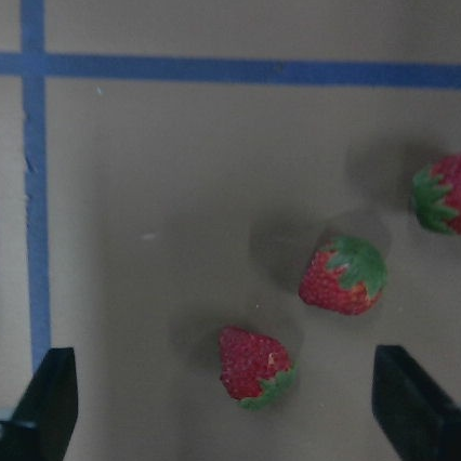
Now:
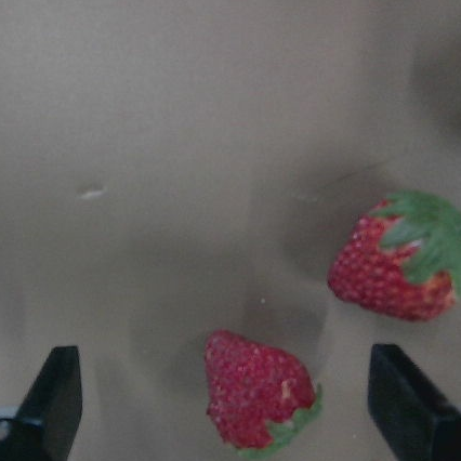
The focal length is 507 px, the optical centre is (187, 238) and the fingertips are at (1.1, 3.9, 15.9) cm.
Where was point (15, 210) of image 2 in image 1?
[98, 245]
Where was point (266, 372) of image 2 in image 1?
[258, 349]
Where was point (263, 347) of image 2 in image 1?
[257, 335]
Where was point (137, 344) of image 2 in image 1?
[171, 335]
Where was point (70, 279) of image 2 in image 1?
[129, 291]
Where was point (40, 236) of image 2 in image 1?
[112, 262]
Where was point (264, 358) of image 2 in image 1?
[257, 341]
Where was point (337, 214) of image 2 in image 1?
[304, 249]
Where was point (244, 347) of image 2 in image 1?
[244, 335]
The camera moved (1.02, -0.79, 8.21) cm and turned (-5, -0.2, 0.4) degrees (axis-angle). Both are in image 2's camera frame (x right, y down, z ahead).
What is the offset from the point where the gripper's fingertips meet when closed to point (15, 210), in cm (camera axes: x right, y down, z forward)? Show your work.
Same point in image 1: (98, 245)
Lens distortion: small
Without the rotation = (98, 245) rotated by (5, 0.2, -0.4) degrees = (99, 201)
Parallax in x = 99 - 15 = 84 px
Pixels from centre = 99 - 187 = -88 px
Depth = (focal length · move right - pixels from centre · move ahead) / parallax = (507 · 1.02 - (-88) · 8.21) / 84 = (517.14 - (-722.48)) / 84 = 1239.62 / 84 = 14.8 cm
Right of the camera = (x - centre x) · depth / focal length = (15 - 187) · 14.8 / 507 = -5.0 cm
Down from the camera = (y - centre y) · depth / focal length = (210 - 238) · 14.8 / 507 = -0.8 cm
From the fingertips = (right, down, depth) - fingertips = (-5.0, -0.8, 14.8) - (1.1, 3.9, 15.9) = (-6.1, -4.7, -1.1) cm
Would closing now pinch that exact spot? no
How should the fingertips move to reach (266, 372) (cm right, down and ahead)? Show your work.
Same point in image 1: (258, 349)
Lens distortion: small
Without the rotation = (258, 349) rotated by (5, 0.2, -0.4) degrees = (259, 303)
Parallax in y = 303 - 372 = -69 px
Pixels from centre = 303 - 238 = 65 px
Depth = (focal length · move down - pixels from centre · move ahead) / parallax = (507 · (-0.79) - 65 · 8.21) / (-69) = (-400.53 - 533.65) / (-69) = -934.18 / (-69) = 13.5 cm
Right of the camera = (x - centre x) · depth / focal length = (266 - 187) · 13.5 / 507 = 2.1 cm
Down from the camera = (y - centre y) · depth / focal length = (372 - 238) · 13.5 / 507 = 3.6 cm
From the fingertips = (right, down, depth) - fingertips = (2.1, 3.6, 13.5) - (1.1, 3.9, 15.9) = (1.0, -0.3, -2.4) cm
Would closing now pinch that exact spot? yes
